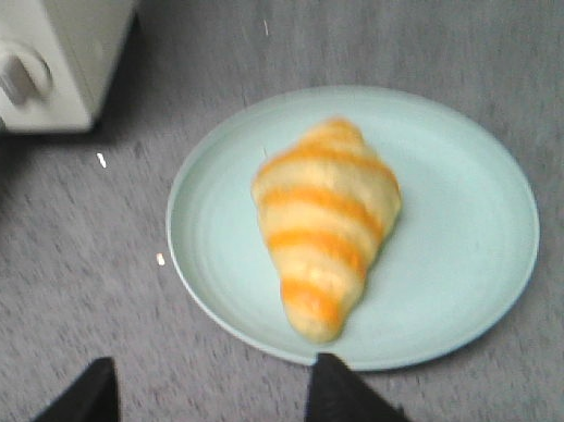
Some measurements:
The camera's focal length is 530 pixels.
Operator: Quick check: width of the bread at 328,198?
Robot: 7.8 cm
